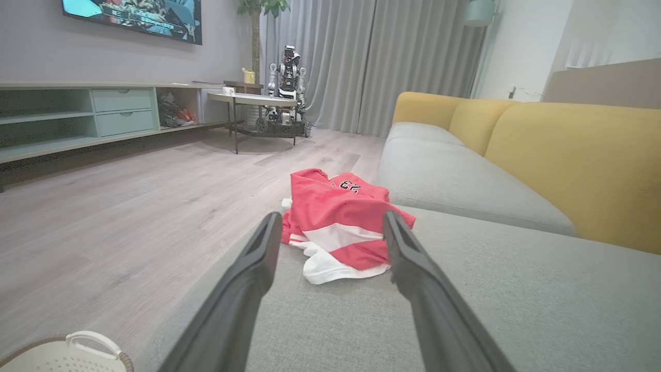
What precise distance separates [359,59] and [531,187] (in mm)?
3150

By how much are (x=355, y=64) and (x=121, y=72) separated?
2.76 m

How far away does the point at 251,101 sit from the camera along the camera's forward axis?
206.4 cm

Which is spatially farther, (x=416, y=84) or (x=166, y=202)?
(x=416, y=84)

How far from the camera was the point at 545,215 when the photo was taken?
2.290 feet

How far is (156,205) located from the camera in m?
1.25

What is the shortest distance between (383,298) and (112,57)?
2.52 metres

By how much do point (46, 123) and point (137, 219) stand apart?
1221mm

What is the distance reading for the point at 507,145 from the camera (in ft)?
4.23

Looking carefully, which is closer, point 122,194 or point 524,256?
point 524,256

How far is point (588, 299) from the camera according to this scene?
325 mm

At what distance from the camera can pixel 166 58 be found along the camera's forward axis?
2262mm

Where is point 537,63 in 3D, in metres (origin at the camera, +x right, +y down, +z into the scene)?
(1.481, -0.809, 1.722)

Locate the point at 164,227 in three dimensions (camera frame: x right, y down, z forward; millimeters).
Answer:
(-701, 213, 1074)

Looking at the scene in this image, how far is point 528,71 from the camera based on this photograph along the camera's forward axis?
6.028 ft

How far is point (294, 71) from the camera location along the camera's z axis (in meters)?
2.88

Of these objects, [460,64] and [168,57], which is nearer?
[168,57]
